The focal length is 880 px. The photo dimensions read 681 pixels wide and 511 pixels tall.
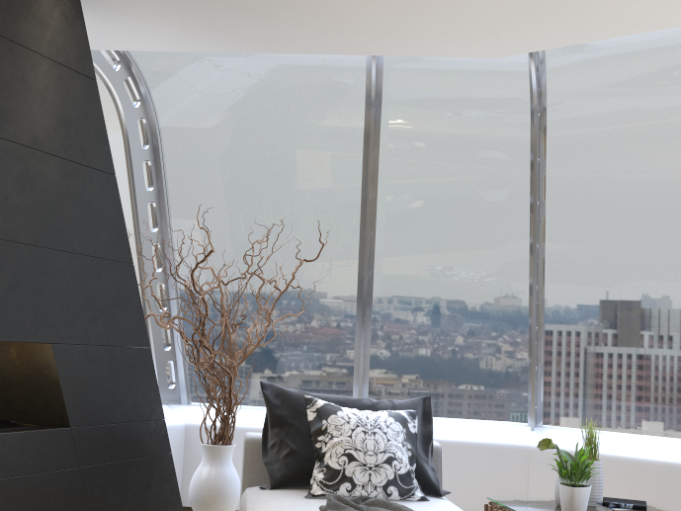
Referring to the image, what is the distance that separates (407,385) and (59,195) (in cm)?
328

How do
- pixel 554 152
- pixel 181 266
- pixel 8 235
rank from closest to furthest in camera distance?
pixel 8 235 < pixel 554 152 < pixel 181 266

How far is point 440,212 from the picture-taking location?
247 inches

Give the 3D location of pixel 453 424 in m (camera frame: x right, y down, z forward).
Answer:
(0.81, 1.21, 6.28)

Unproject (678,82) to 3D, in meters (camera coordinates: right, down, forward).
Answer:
(2.08, -1.07, 5.46)

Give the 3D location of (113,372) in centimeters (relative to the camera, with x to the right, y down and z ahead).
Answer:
(-117, 60, 448)

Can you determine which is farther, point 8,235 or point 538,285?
point 538,285

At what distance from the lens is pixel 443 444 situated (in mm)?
6009

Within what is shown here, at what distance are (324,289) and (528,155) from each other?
1735mm

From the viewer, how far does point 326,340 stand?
21.4ft

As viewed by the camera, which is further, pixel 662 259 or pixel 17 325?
pixel 662 259

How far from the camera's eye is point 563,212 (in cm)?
611

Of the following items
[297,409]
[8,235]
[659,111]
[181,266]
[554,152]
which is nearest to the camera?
[8,235]

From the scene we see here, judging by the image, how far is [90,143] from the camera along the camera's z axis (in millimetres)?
4310

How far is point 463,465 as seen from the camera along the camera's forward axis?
5985 mm

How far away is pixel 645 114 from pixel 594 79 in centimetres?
39

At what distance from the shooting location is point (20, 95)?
387 centimetres

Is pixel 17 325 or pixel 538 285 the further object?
pixel 538 285

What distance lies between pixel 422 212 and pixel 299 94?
3.94ft

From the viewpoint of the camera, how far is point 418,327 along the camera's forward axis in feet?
21.1

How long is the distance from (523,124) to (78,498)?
149 inches

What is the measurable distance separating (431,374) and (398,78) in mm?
2162

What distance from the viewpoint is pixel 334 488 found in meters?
4.37
